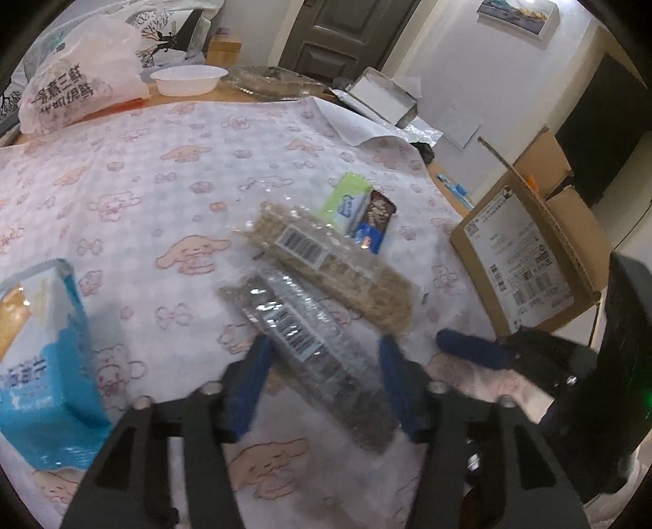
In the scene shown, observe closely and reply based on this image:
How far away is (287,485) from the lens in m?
0.087

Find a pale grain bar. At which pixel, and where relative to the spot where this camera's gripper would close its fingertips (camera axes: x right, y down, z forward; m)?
(330, 265), offset (0.003, -0.041, 0.027)

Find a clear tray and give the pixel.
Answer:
(269, 81)

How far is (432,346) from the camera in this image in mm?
168

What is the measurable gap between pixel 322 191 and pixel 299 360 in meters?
0.159

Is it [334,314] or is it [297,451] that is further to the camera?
[334,314]

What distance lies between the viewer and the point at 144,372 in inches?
3.65

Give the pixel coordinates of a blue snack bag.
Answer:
[41, 358]

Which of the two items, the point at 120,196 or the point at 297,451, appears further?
the point at 120,196

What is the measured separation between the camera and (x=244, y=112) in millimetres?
280

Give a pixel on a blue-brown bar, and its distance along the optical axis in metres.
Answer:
(375, 224), 0.204 metres

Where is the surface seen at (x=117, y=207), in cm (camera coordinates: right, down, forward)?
(-15.9, -5.2, 13.6)

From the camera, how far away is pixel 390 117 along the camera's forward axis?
326mm

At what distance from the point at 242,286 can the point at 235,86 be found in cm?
40.8

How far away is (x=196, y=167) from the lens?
0.619 feet

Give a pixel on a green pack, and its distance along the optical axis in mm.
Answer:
(346, 195), 216 mm

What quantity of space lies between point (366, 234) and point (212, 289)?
120 millimetres

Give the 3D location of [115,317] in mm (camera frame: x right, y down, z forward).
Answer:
(-116, 23, 100)

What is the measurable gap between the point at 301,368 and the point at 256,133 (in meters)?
0.262

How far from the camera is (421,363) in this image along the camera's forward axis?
15.6 centimetres

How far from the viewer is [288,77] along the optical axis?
397 millimetres

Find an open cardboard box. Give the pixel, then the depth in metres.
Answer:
(526,252), 0.173 metres

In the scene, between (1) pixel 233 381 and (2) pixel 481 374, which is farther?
(2) pixel 481 374
